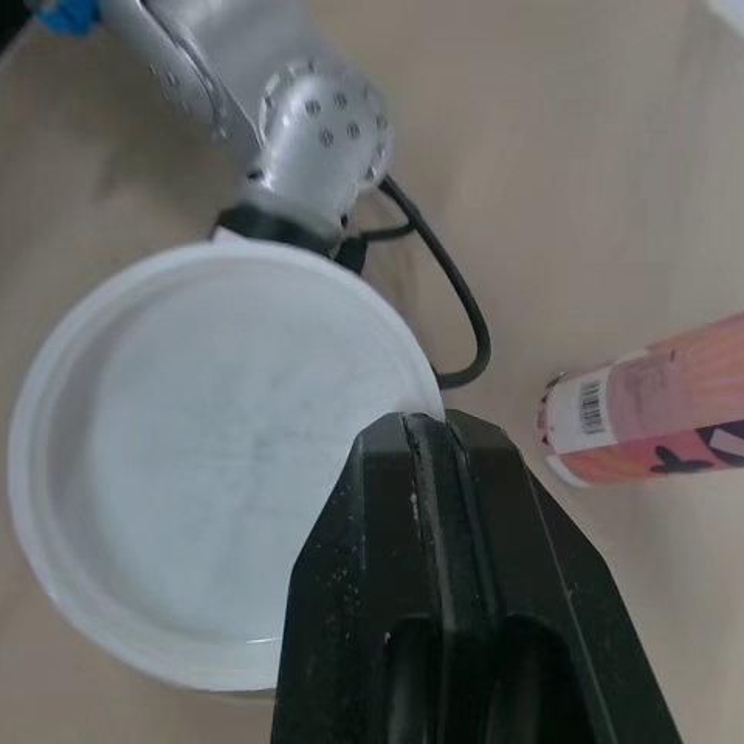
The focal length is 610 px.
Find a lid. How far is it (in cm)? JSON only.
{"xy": [214, 467], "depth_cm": 10.5}
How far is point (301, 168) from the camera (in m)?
0.223
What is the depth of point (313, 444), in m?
0.106
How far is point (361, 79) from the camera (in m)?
0.238
